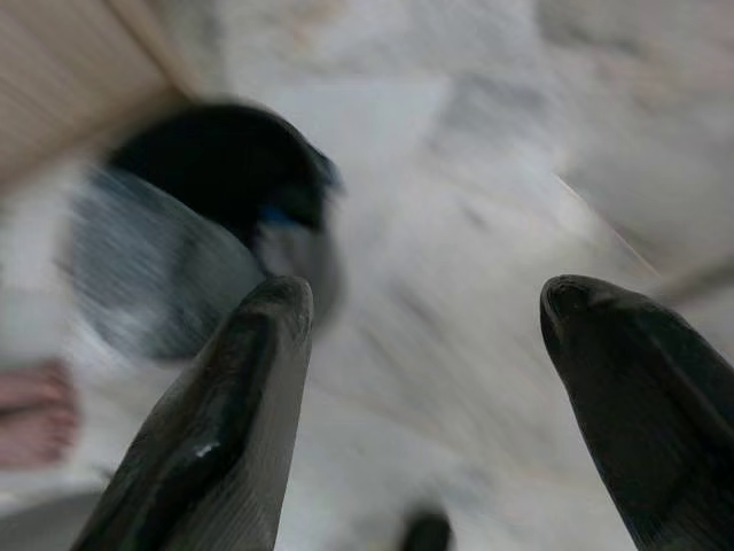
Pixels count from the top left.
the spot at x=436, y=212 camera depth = 741 millimeters.
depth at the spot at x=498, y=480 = 622 millimeters.
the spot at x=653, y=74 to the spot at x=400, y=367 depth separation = 150 millimeters.
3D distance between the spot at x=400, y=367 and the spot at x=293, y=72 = 553 millimeters.
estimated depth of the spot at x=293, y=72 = 845 millimeters.
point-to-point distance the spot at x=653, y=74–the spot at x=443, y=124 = 388 millimeters.
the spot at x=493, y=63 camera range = 819 millimeters.
